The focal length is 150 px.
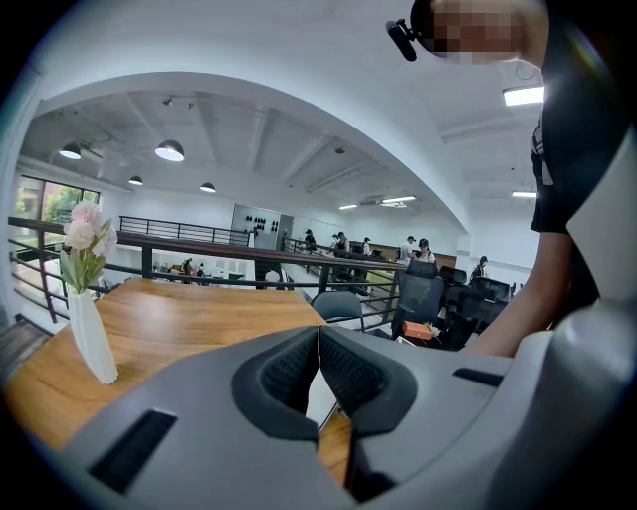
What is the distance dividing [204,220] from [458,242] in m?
10.202

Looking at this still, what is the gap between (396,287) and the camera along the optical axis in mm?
2183

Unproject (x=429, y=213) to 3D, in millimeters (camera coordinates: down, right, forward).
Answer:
(-1656, 4527, 5213)

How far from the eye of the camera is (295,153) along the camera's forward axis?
14.974 feet

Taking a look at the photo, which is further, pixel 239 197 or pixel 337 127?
pixel 239 197

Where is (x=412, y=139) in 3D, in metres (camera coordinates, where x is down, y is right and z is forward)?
(-1.740, 1.428, 1.734)

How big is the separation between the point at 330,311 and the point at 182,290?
942mm

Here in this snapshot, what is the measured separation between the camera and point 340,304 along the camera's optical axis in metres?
1.121

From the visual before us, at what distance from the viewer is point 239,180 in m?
5.723

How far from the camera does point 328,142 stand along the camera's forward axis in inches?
145.40

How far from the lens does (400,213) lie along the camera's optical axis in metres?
6.001

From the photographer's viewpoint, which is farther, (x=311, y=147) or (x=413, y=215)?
(x=413, y=215)

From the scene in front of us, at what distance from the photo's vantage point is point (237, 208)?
5981mm

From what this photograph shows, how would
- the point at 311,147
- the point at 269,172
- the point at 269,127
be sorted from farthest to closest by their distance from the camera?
the point at 269,172 > the point at 311,147 > the point at 269,127

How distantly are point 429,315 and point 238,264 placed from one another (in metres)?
6.353

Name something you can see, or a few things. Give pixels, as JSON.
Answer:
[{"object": "vase", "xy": [88, 300]}]

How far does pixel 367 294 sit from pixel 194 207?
295.04 inches

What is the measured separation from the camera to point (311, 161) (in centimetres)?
487.2
